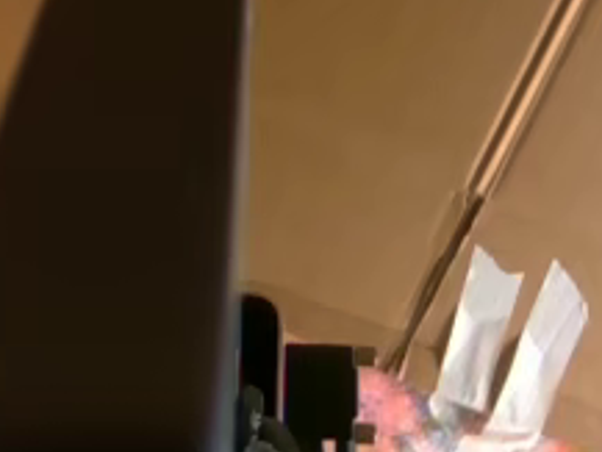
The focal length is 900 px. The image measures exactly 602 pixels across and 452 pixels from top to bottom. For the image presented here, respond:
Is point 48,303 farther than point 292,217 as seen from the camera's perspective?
No

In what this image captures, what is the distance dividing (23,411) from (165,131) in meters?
0.023

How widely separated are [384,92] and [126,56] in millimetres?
756

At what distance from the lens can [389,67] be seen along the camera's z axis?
0.800 meters

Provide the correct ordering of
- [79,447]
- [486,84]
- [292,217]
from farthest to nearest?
[292,217] > [486,84] > [79,447]

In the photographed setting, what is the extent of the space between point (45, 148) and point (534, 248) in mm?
838

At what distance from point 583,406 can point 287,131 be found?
401 millimetres

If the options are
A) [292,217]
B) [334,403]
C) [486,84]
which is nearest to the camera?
[334,403]

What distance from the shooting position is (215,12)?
72 mm

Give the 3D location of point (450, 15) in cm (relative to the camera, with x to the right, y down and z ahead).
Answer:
(12.5, -18.0, 77.1)

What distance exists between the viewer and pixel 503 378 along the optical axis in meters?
0.941

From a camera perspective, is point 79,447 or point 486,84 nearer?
point 79,447

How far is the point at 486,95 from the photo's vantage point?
80.1 centimetres

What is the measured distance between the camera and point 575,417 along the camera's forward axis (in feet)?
3.120

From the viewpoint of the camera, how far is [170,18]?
0.234 ft

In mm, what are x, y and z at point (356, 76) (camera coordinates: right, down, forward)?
(47, -134, 807)

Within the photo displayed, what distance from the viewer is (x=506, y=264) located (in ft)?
2.879

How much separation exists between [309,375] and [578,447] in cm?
81.9

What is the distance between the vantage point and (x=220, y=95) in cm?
6.6

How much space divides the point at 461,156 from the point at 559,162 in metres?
0.082

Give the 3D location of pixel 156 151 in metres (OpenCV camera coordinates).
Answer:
(-0.010, -0.005, 0.061)

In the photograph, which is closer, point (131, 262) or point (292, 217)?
point (131, 262)

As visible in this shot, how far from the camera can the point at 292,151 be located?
0.851 metres
